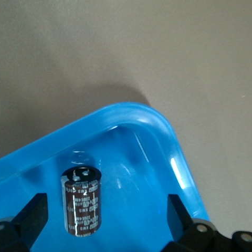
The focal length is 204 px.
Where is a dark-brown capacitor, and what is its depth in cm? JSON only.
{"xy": [82, 202], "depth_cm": 14.7}
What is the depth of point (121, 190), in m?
0.180
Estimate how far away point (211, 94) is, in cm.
16.5
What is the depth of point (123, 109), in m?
0.127
